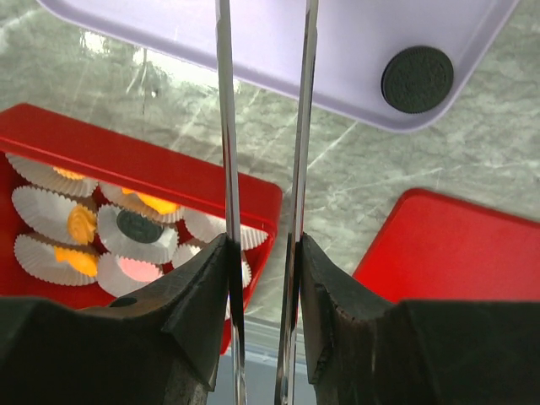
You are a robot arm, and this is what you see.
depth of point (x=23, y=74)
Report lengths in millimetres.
267mm
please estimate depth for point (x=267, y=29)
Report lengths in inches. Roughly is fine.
9in
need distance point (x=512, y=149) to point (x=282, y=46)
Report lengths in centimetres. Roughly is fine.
20cm
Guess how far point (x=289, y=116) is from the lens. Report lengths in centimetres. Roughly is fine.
27cm
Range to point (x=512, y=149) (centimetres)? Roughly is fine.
27cm
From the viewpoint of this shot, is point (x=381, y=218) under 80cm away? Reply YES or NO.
YES
